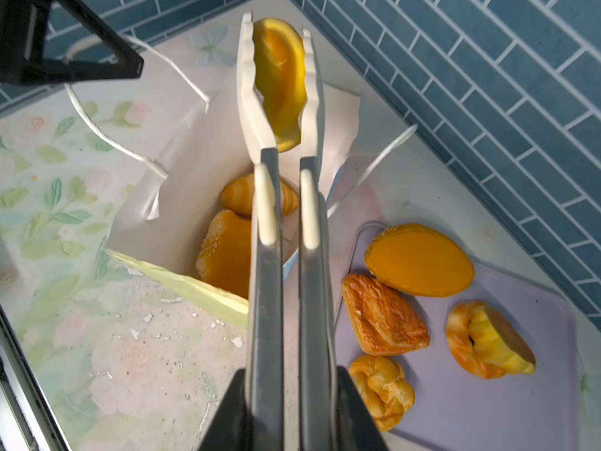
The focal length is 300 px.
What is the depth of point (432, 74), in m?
0.526
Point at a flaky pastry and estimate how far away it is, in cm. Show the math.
Pixel: (385, 320)
Edges: (350, 324), (408, 303)
Span in pixels = √((408 - 350)² + (324 - 303)²) = 62 px
Physical span ≈ 8.7 cm
Distance = focal length × physical span / span in pixels = 300 × 8.7 / 62 = 42.1 cm
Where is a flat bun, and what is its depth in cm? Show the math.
Pixel: (420, 261)
Edges: (372, 242), (472, 281)
Span in pixels = √((472 - 372)² + (281 - 242)²) = 107 px
Physical span ≈ 16.9 cm
Distance = focal length × physical span / span in pixels = 300 × 16.9 / 107 = 47.4 cm
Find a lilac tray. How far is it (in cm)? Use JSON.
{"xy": [502, 413], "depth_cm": 44.9}
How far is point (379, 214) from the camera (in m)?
0.528
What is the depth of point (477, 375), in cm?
44.7
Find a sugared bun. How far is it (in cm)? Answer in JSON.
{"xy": [228, 249], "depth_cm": 36.7}
